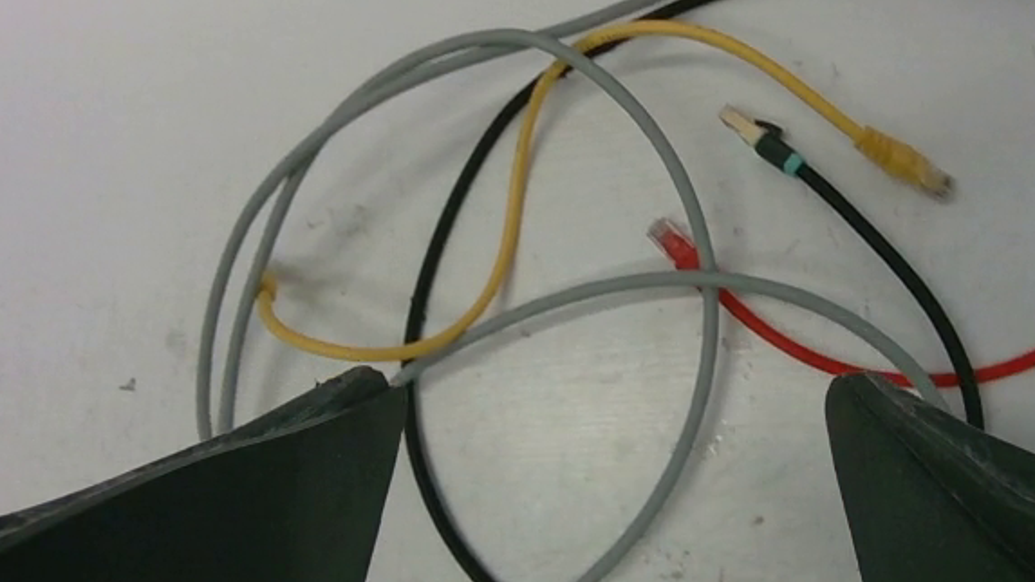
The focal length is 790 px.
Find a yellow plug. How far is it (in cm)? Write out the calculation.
Pixel: (900, 161)
Edge pixels: (857, 139), (952, 187)
Span in the image = sqrt((952 - 857)**2 + (187 - 139)**2) = 106 px
Real span ~ 4.4 cm
Distance = focal length * real span / span in the image = 790 * 4.4 / 106 = 32.8 cm
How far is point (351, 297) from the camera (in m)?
0.395
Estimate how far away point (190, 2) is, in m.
0.464
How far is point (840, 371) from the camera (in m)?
0.316
